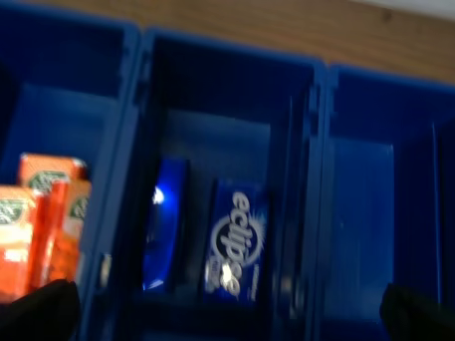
Is the dark blue mint box @ [236, 243] less than 8 inches away from the gripper tips or not? Answer yes or no.
Yes
Is the orange box @ [6, 205] less than 3 inches away from the gripper tips or not? Answer yes or no.
No
